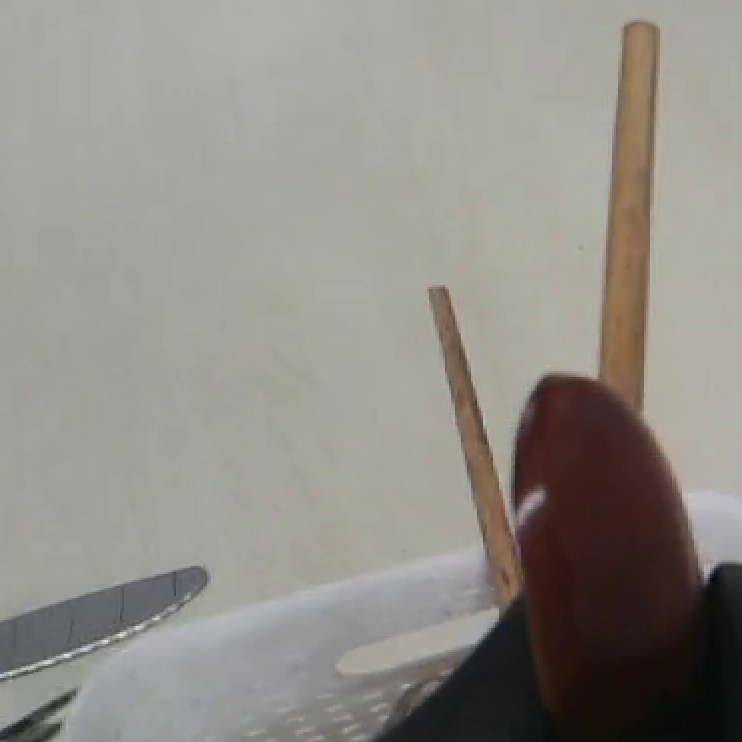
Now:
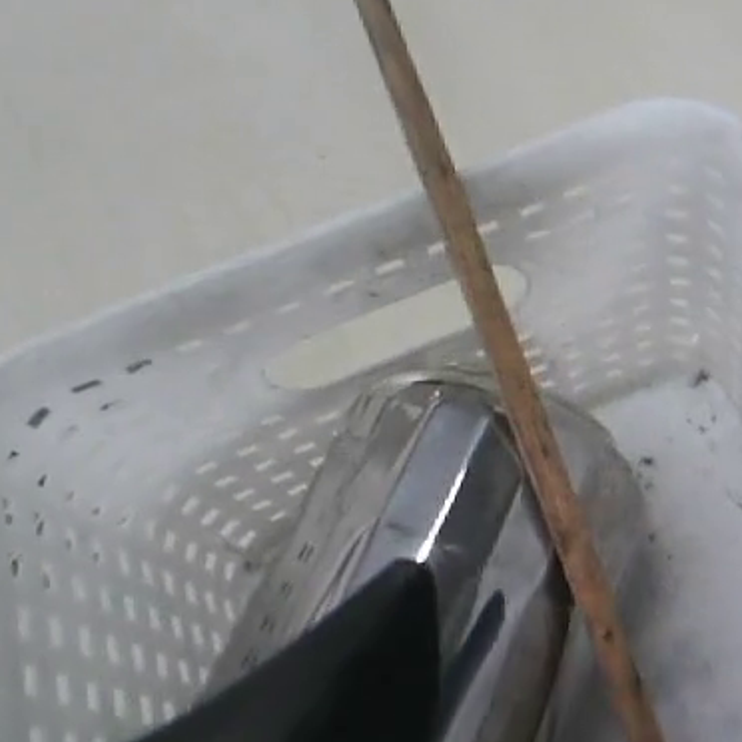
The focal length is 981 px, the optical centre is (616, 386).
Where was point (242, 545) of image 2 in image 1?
out of view
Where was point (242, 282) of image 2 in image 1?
[347, 600]
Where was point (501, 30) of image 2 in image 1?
[547, 326]
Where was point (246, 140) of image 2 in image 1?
[308, 389]
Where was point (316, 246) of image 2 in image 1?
[414, 577]
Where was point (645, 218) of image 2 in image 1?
hidden
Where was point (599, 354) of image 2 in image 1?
hidden
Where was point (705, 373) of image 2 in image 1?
hidden
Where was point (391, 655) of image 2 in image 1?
on the gripper
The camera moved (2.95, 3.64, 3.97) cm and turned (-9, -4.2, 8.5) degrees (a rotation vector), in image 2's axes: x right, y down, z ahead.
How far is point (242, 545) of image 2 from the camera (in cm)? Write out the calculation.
In image 1: out of view, so can't triangulate
Depth by eye ≈ 23.1 cm
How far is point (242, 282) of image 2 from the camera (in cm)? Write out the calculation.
In image 1: (347, 600)
Lens distortion: small
Without the rotation = (347, 600) rotated by (9, 4.2, -8.5) degrees = (450, 471)
Shift in x = 450 - 242 = 208 px
Pixels from centre = 450 - 616 = -166 px
Depth = (focal length · move right - pixels from centre · move ahead) / shift = (981 · 2.95 - (-166) · 3.97) / 208 = (2893.95 - (-659.02)) / 208 = 3552.97 / 208 = 17.1 cm
